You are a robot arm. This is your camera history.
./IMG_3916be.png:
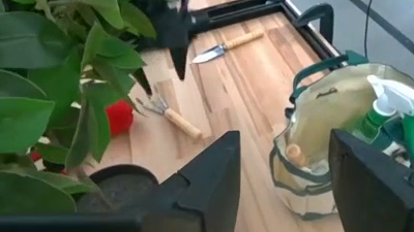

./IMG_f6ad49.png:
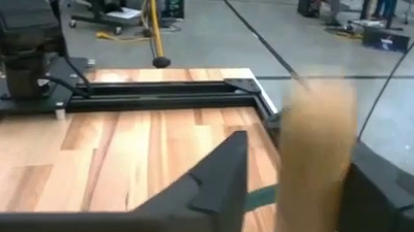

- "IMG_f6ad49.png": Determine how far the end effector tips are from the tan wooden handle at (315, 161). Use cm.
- 2.8cm
